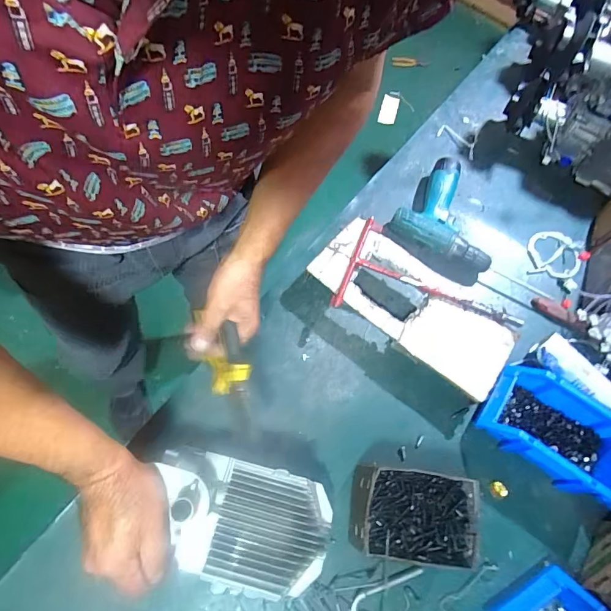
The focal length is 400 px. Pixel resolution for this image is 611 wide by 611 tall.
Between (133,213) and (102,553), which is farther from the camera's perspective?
(102,553)

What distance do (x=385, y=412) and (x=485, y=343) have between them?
18.7cm

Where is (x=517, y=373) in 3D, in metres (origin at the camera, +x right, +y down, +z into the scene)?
(0.327, 0.105, 0.623)

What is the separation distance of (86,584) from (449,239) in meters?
0.719

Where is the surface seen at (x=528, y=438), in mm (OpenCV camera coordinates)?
(299, 178, 542)

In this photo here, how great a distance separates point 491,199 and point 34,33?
808 millimetres

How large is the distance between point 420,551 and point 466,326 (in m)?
0.322

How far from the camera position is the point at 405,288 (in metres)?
0.723

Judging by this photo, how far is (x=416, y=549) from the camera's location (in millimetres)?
476

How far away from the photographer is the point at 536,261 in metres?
0.753

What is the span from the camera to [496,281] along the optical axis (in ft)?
2.410

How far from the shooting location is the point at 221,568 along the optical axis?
417 mm

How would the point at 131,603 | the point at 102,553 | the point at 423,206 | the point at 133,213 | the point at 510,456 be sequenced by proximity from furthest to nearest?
the point at 423,206 → the point at 510,456 → the point at 131,603 → the point at 102,553 → the point at 133,213

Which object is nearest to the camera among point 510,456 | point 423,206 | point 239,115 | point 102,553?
point 239,115

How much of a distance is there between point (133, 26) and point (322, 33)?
109 mm

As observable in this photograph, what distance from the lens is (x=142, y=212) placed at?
0.323 m

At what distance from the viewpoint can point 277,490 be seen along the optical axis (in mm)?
458

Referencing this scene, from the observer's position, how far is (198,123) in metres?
0.254

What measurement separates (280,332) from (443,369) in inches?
10.07

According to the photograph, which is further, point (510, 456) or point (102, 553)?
point (510, 456)

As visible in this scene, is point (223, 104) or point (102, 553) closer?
point (223, 104)

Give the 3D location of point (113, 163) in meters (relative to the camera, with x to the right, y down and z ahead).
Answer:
(-0.126, -0.093, 0.264)

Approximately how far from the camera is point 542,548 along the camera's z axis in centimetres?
55.3
